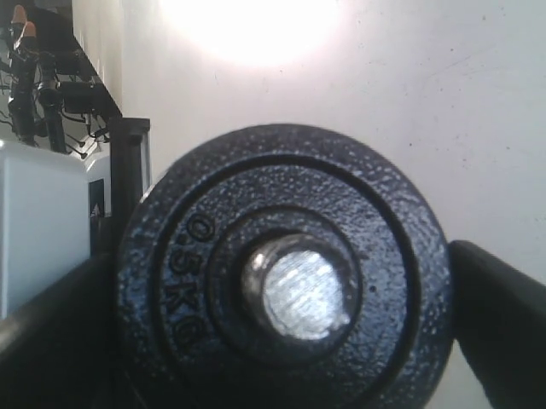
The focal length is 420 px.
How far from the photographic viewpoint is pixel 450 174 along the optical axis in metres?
0.192

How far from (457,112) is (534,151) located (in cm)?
3.8

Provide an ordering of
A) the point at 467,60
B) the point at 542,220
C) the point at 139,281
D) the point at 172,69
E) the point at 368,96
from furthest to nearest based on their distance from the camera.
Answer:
the point at 172,69 → the point at 368,96 → the point at 467,60 → the point at 542,220 → the point at 139,281

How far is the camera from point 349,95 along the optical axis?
0.253 m

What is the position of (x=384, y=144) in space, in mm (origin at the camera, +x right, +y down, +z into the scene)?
(61, -22, 229)

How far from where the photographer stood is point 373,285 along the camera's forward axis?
0.313 ft

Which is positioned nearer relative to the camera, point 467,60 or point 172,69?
point 467,60

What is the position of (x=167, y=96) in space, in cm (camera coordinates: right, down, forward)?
(-15.0, -12.5, 60.3)

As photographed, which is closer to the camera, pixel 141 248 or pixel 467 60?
pixel 141 248

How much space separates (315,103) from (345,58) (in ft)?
0.130

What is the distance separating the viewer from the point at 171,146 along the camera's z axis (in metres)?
0.590

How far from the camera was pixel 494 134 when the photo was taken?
0.570 ft

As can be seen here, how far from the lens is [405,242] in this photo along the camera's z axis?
0.097 meters

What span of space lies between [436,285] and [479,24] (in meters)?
0.132

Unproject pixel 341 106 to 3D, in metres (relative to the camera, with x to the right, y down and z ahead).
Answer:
(0.043, -0.048, 0.261)

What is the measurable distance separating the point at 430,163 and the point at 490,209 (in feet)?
0.119

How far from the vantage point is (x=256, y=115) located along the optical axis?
0.362 metres

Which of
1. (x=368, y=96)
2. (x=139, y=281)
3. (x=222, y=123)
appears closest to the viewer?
(x=139, y=281)

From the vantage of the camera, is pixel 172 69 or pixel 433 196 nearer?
pixel 433 196

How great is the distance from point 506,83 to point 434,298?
11.3 centimetres

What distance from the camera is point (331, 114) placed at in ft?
0.884

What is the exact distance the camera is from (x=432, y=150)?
20.0cm
